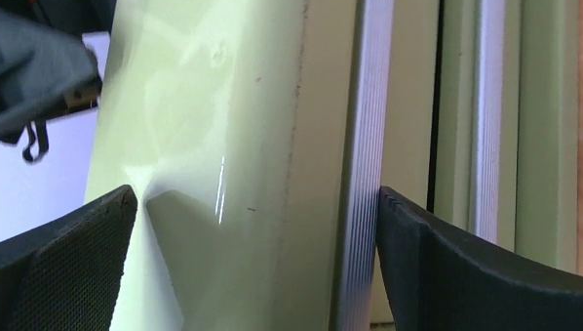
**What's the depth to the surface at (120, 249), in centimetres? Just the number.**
13.2

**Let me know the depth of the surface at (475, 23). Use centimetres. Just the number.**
16.4

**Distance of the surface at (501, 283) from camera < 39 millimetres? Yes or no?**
No.

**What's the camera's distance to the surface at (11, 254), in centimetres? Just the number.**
8.3

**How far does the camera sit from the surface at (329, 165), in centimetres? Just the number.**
12.9

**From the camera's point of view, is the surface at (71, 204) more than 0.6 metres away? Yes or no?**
Yes.

